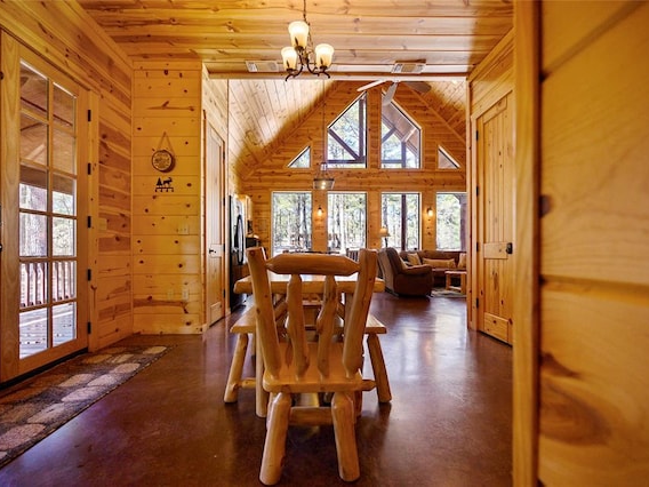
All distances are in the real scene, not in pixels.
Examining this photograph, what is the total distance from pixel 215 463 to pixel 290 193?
26.5ft

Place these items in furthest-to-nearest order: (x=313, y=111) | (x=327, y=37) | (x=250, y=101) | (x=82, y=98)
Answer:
(x=313, y=111)
(x=250, y=101)
(x=327, y=37)
(x=82, y=98)

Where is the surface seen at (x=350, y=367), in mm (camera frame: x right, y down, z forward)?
(94, 459, 1242)

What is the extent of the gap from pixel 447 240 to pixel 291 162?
188 inches

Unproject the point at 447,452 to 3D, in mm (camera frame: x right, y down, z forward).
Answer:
(534, 910, 1474)

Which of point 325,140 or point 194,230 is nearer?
point 194,230

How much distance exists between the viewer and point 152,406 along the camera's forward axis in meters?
1.85

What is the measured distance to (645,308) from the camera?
40 centimetres

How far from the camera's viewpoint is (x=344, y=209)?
9227 mm

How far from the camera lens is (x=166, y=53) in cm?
333

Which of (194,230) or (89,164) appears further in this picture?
(194,230)

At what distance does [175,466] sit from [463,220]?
9.30m

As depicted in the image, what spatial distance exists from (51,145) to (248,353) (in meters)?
2.20

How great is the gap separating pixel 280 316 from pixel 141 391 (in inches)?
39.3

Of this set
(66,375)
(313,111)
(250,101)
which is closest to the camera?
(66,375)

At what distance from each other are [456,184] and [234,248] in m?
6.75

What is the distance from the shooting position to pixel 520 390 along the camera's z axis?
585 mm

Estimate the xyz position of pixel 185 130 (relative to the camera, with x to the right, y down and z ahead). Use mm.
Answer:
(-1450, -1172, 3451)

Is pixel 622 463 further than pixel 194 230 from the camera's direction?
No

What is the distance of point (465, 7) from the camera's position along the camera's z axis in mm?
2859

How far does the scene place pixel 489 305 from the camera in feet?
11.3

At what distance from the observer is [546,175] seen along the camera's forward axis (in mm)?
539

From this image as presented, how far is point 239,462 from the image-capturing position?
4.52ft
